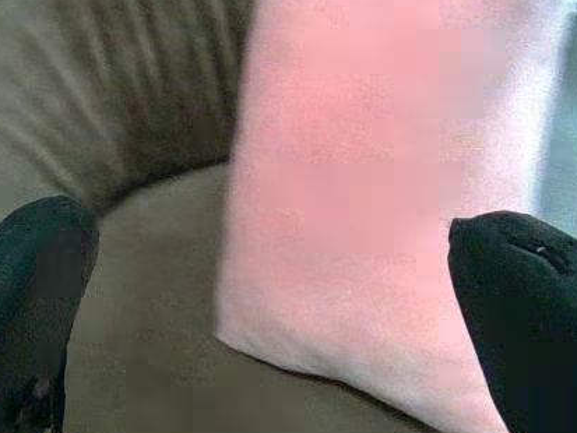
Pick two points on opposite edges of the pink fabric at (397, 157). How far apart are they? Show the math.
Actual size ≈ 23.3 cm
Edge pixels: (237, 141), (536, 171)
Size in pixels = sqrt((536 - 237)^2 + (171 - 141)^2) = 301 px
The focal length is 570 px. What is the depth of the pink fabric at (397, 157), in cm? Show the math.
Depth = focal length * actual size / size in pixels = 570 * 23.3 / 301 = 44.1 cm
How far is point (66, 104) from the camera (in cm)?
63.5
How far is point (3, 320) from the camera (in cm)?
6.5
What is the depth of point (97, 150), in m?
0.68
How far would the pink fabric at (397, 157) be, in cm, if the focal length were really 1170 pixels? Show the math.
Depth = focal length * actual size / size in pixels = 1170 * 23.3 / 301 = 90.6 cm
